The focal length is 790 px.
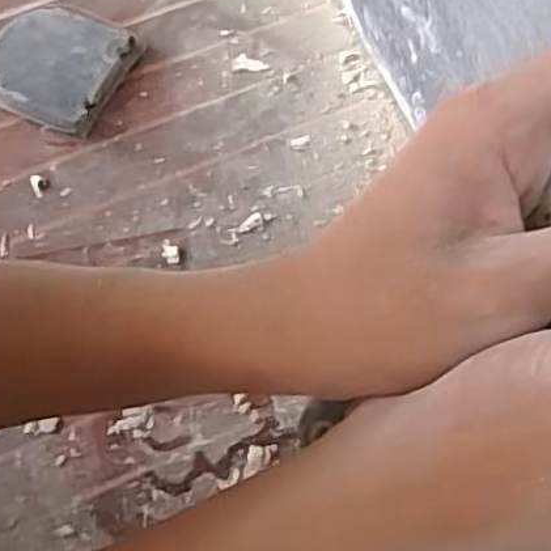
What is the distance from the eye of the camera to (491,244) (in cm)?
19.4

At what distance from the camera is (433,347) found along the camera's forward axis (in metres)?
0.193

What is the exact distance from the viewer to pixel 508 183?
7.68 inches

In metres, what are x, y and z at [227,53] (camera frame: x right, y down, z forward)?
(-0.033, -0.153, 0.533)

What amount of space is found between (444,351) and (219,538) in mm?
72

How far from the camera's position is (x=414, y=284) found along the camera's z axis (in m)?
0.193

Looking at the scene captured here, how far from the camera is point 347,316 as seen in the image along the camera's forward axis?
20.2 cm

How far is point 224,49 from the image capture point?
0.533 meters

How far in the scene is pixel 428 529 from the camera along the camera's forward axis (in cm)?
18.2

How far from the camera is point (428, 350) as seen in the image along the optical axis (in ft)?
0.635

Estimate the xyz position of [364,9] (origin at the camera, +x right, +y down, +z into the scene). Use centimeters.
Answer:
(5.7, -17.0, 48.6)

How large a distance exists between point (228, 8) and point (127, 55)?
0.078 meters

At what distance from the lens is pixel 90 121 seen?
1.721 ft

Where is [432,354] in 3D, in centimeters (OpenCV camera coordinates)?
(3.9, 1.9, 19.3)
